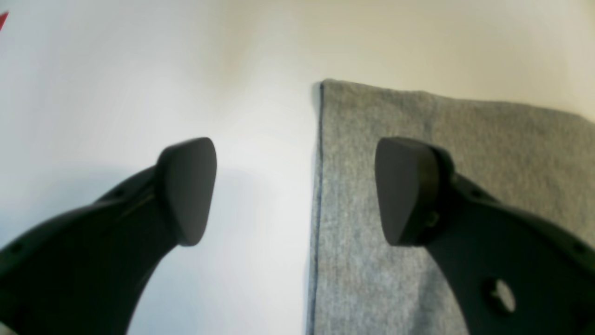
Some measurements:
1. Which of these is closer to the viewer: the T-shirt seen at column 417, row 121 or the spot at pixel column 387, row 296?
The spot at pixel column 387, row 296 is closer.
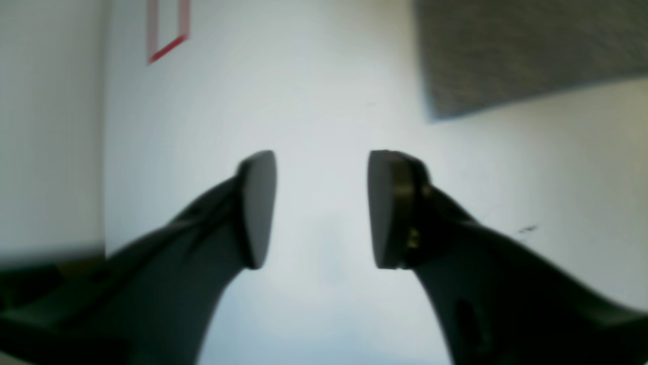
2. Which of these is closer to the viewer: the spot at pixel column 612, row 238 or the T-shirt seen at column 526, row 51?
The spot at pixel column 612, row 238 is closer.
